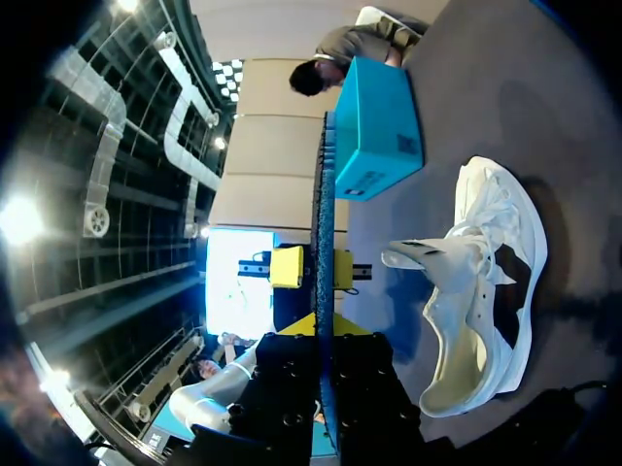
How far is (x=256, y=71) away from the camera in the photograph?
69.75 inches

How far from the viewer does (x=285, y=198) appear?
204.3 centimetres

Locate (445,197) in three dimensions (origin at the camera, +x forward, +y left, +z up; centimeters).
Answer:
(30.1, -20.6, 7.0)

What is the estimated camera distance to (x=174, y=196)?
4.465m

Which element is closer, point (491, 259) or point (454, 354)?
point (491, 259)

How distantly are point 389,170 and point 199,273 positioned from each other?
668.2cm

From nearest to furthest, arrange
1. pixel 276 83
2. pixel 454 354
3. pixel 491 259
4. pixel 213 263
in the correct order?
pixel 491 259 < pixel 454 354 < pixel 213 263 < pixel 276 83

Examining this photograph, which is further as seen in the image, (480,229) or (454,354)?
(454,354)

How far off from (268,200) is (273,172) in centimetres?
36.2

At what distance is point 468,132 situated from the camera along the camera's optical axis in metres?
0.227

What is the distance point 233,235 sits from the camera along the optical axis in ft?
5.780

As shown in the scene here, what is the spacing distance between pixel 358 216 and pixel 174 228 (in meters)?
5.863

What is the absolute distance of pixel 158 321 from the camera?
3741 millimetres

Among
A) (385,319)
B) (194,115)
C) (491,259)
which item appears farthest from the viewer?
(194,115)

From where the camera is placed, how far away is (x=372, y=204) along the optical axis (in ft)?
2.094

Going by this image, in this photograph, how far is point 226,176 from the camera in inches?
80.56

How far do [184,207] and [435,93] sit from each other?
636.3 cm

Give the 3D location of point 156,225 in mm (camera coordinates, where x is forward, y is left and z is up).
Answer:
(3946, 4295, 333)

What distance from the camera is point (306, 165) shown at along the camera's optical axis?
2180 mm

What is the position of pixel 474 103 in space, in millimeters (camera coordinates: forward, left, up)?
(197, -230, 208)

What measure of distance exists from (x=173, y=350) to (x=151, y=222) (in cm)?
369.8

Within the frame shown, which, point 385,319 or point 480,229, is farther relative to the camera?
point 385,319

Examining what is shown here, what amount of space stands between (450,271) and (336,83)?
113.4 cm
